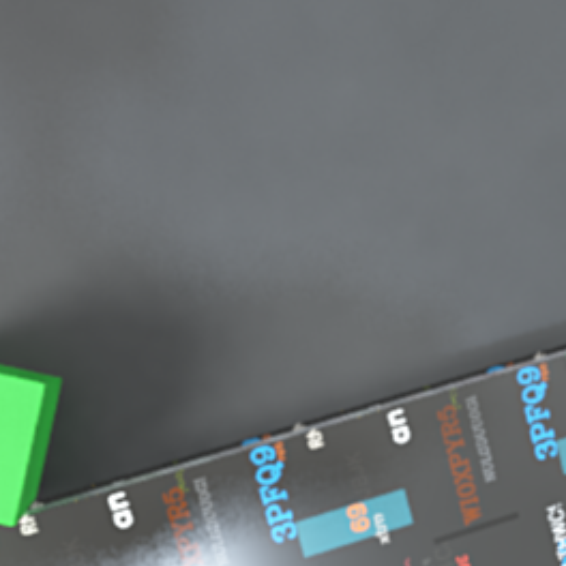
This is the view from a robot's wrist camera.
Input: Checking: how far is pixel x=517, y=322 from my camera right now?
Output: 20.9 cm.
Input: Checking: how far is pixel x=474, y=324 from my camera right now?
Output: 20.6 cm.
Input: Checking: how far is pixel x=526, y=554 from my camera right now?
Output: 18.4 cm.
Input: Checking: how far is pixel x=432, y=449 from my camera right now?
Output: 18.2 cm.
